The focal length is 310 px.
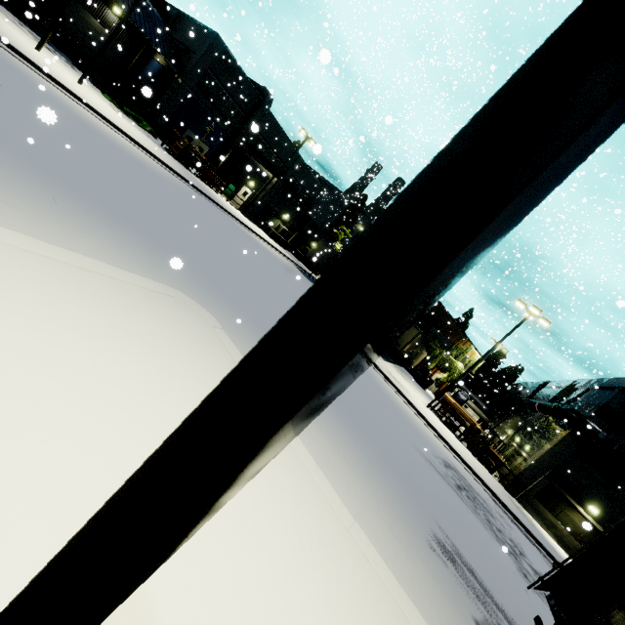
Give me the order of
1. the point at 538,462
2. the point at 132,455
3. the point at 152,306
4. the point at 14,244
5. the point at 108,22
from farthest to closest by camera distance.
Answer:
1. the point at 108,22
2. the point at 538,462
3. the point at 152,306
4. the point at 14,244
5. the point at 132,455

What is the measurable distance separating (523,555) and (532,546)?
3.51 m

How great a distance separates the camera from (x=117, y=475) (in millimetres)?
2730

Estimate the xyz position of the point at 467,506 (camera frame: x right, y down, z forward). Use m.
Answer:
(5.71, 7.15, 11.52)

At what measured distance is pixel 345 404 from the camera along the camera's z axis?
9969mm

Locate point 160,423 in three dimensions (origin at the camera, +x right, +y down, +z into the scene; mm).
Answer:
(-1709, 1248, 3518)

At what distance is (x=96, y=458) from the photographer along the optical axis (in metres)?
2.70

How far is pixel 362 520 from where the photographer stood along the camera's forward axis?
18.4 feet

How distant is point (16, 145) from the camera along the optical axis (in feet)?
22.2

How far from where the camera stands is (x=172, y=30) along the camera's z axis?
99.8 feet

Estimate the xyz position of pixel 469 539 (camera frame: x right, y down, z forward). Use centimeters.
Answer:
(449, 651, 896)

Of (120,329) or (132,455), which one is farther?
(120,329)

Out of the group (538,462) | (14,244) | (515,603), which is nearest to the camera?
(14,244)

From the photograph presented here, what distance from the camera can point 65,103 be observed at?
13250 mm

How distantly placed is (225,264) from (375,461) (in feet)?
28.8

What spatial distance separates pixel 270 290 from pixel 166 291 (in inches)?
354

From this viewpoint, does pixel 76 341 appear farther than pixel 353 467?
No

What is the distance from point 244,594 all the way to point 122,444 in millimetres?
1741

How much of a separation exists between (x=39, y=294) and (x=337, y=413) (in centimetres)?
718

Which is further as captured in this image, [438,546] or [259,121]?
[259,121]

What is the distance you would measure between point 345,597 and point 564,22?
4.83 metres

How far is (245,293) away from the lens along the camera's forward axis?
1130 centimetres

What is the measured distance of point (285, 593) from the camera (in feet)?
10.0
